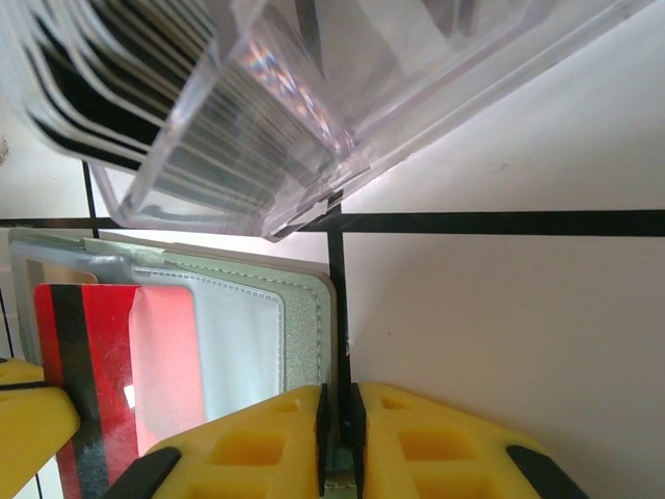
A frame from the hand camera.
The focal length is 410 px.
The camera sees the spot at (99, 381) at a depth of 13.1 cm.
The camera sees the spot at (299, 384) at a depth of 9.7 cm.
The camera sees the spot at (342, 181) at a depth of 8.5 cm.
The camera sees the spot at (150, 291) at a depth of 11.8 cm.
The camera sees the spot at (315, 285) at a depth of 9.3 cm.
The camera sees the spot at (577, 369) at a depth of 6.8 cm.
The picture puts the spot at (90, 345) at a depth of 12.6 cm.
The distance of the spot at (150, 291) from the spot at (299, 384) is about 5.4 cm.
